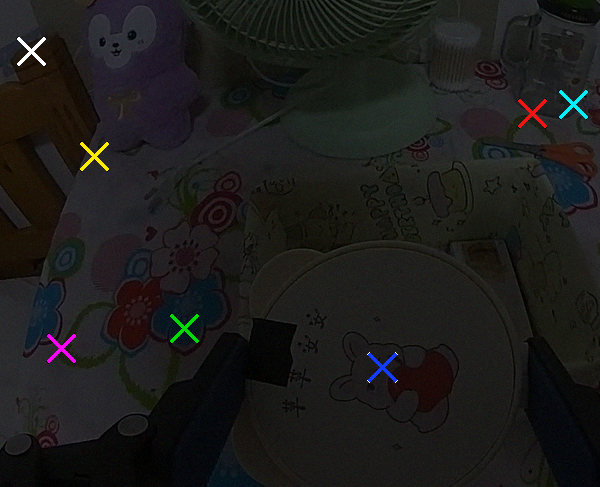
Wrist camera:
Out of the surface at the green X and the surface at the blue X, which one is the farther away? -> The surface at the green X is the more distant one.
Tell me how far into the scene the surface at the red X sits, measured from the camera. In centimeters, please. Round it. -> 43 centimetres, roughly.
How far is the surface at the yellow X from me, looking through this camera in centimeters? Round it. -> 51 centimetres from the camera.
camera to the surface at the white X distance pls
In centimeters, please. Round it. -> About 43 centimetres from the camera.
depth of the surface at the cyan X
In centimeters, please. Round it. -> Close to 40 centimetres.
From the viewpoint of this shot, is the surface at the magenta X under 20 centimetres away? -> No
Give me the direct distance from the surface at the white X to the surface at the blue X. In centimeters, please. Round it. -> I'd say 56 centimetres.
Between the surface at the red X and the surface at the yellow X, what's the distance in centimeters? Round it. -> About 54 centimetres apart.
